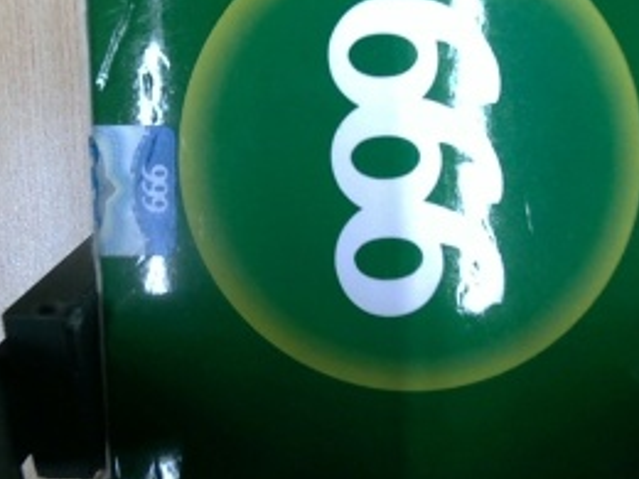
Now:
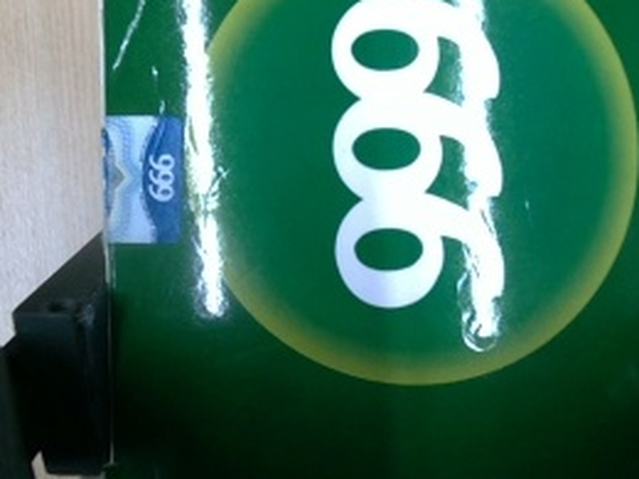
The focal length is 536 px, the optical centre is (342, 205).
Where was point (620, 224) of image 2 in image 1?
moved
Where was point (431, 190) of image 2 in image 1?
moved
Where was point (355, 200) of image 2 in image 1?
moved
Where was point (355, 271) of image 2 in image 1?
moved
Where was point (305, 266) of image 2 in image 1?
moved
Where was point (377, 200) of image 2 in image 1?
moved
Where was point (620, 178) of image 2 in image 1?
moved
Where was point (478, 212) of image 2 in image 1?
moved
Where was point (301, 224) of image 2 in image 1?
moved
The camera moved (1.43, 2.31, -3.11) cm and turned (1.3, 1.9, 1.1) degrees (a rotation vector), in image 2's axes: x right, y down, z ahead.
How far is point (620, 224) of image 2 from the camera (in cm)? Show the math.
In image 1: it moved, so can't triangulate
Depth by eye ≈ 5.9 cm
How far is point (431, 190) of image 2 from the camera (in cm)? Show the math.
In image 1: it moved, so can't triangulate
Depth by eye ≈ 5.7 cm
